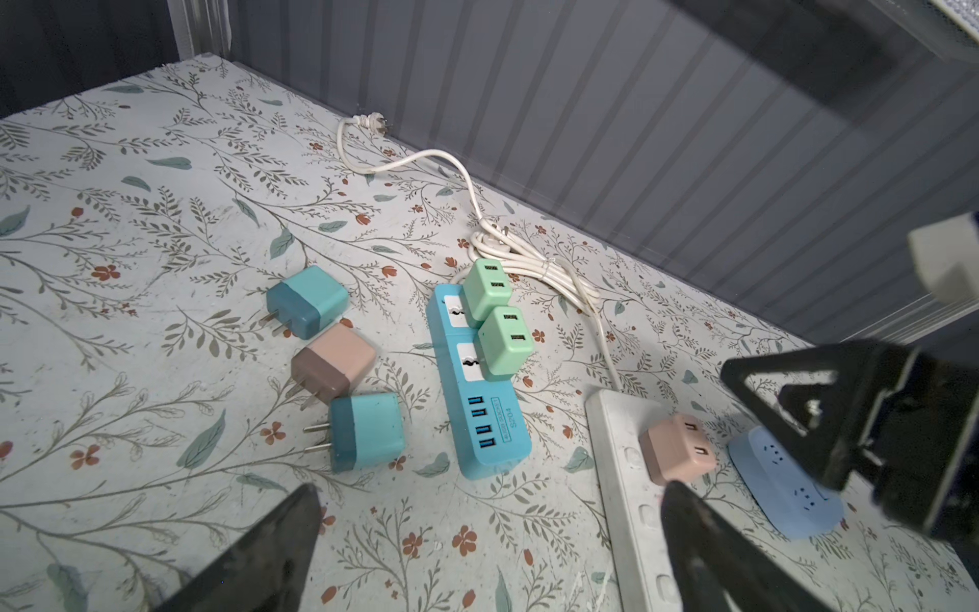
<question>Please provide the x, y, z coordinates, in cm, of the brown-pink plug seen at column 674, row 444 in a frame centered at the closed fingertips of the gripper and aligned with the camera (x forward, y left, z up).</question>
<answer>17.5, -14.5, -5.1</answer>
